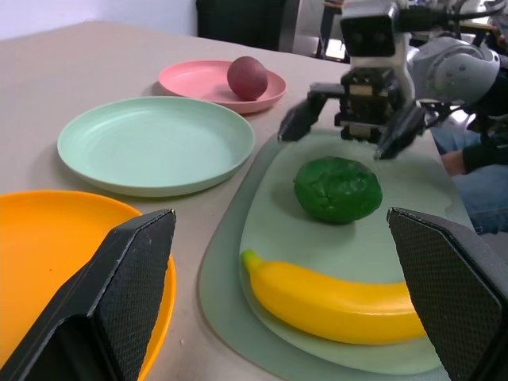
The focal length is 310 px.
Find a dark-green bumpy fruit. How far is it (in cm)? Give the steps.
Pixel: (337, 189)
Edges: (300, 204), (374, 174)
Size in pixels = √((374 − 300)² + (204 − 174)²) = 80 px
Physical size ≈ 6.3 cm
Depth = focal length × physical size / size in pixels = 310 × 6.3 / 80 = 24.4 cm
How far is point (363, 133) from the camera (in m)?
0.284
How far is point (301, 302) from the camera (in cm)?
17.1
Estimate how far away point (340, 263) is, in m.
0.225
